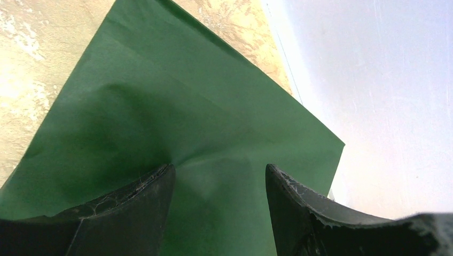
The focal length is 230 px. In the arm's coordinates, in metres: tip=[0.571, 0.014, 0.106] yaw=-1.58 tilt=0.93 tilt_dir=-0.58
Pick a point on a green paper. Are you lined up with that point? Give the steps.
Green paper: at (165, 101)
Spot straight below the gripper: (200, 160)
Offset right in the image: about -0.025 m
Offset up in the image: about 0.043 m
Image right, in the arm's axes = (cos(yaw), sin(yaw)) = (cos(-1.58), sin(-1.58)) = (-0.009, -1.000)
Image up, in the arm's axes = (-sin(yaw), cos(yaw)) = (1.000, -0.009)
Move = offset right * image right + offset up * image up = -0.025 * (-0.009, -1.000) + 0.043 * (1.000, -0.009) = (0.043, 0.025) m
New position = tip + move = (0.571, 0.014) + (0.043, 0.025) = (0.614, 0.039) m
Length of the move = sqrt(0.043^2 + 0.025^2) = 0.050 m
Lined up (within 0.02 m)? 0.050 >= 0.02, so no
